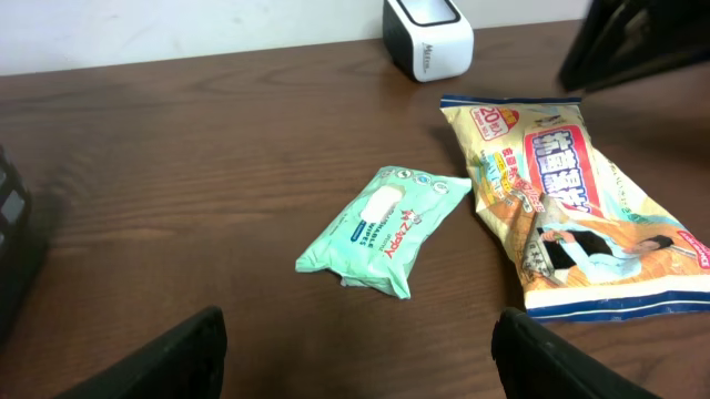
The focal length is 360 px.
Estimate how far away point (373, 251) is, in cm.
24.1
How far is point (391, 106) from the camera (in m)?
0.424
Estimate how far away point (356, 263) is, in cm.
24.3
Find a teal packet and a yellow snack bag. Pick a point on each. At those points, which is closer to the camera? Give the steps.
Teal packet: at (366, 247), depth ≈ 24.4 cm
Yellow snack bag: at (610, 259), depth ≈ 21.3 cm
Depths: 21.3 < 24.4
Answer: yellow snack bag
